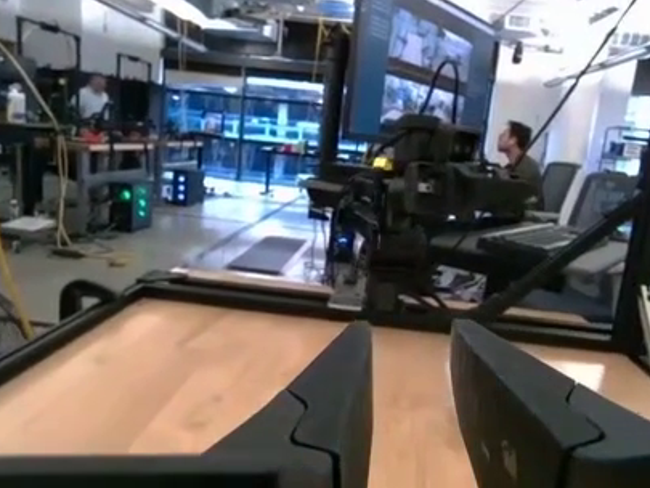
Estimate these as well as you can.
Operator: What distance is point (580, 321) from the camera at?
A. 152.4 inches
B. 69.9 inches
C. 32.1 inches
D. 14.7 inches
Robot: C
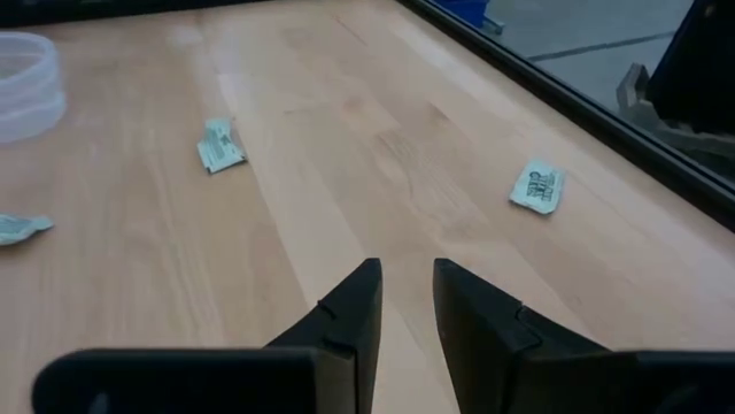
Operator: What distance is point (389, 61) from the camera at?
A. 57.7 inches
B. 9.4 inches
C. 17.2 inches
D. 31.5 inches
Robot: C
